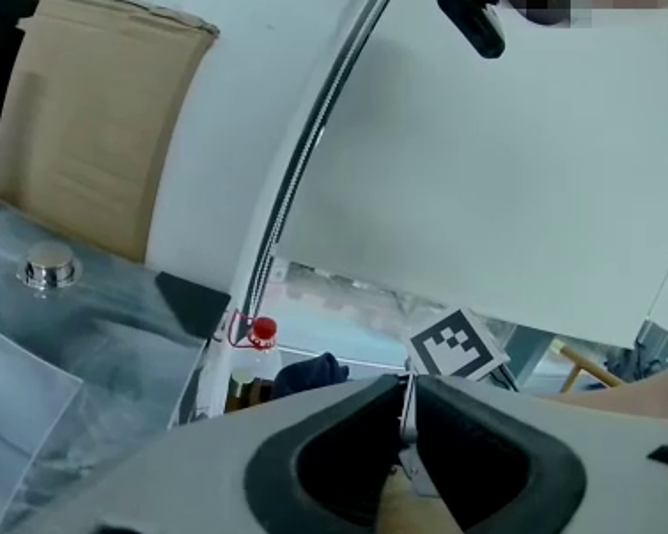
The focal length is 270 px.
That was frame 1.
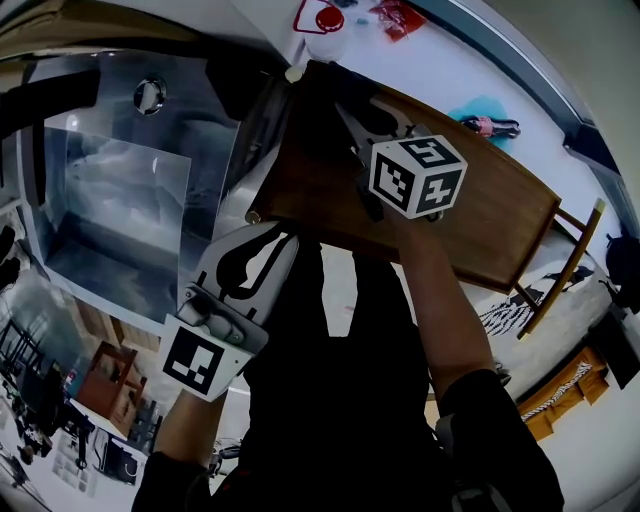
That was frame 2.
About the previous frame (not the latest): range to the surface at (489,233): 495 mm
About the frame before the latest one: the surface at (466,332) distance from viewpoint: 194 mm
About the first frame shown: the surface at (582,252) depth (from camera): 546 mm
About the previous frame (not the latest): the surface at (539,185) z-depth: 466 mm
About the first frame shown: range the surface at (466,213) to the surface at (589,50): 585 mm
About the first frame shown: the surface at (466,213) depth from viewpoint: 476 mm
